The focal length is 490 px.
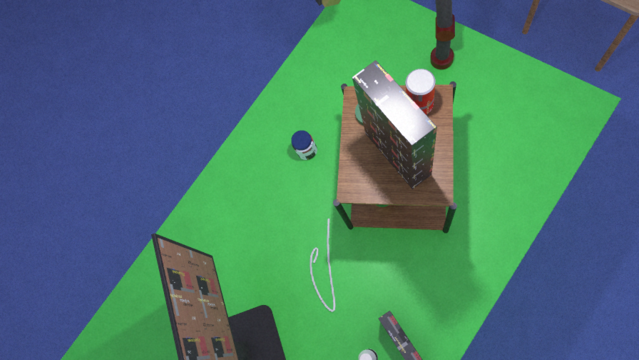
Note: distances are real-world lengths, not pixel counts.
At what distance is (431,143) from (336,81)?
71.2 cm

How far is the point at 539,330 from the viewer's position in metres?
2.04

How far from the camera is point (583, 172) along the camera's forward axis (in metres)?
2.19

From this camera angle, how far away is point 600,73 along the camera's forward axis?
2313mm

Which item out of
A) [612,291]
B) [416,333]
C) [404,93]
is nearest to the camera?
[404,93]

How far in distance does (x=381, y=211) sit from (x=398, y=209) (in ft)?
0.16

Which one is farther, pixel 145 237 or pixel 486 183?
pixel 145 237

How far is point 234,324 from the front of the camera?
142.3cm

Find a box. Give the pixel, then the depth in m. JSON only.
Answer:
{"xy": [396, 124], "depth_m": 0.909}

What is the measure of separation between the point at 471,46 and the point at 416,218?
0.59m

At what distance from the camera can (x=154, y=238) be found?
104.8 centimetres

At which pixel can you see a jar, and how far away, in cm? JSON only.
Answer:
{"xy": [304, 145], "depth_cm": 145.3}

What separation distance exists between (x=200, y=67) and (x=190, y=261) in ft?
5.83

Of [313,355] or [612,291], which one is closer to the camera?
[313,355]

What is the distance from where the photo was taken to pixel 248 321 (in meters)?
1.42

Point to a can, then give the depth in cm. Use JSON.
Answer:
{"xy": [421, 88], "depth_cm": 110.2}

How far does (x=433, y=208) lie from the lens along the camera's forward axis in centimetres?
141.9

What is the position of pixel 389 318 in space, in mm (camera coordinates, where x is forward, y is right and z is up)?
(1272, 179, -356)

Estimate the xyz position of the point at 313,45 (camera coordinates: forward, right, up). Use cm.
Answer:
(166.1, -2.0, 45.2)

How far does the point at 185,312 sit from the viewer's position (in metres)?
1.05
